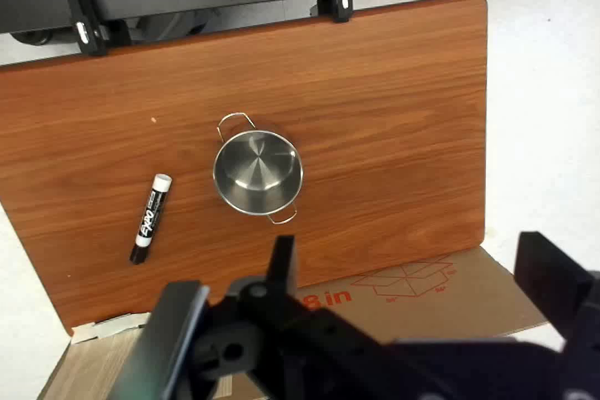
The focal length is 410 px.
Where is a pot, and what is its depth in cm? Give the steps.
Pixel: (258, 191)
Opposite edges: (214, 161), (302, 170)
Span in the image = √((302 − 214)² + (170 − 161)²) = 88 px
Real span ≈ 10.0 cm
Distance = focal length × real span ÷ span in the image = 410 × 10.0 ÷ 88 = 46.6 cm
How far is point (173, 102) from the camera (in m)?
0.446
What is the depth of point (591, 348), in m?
0.087
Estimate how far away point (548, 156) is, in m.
1.312
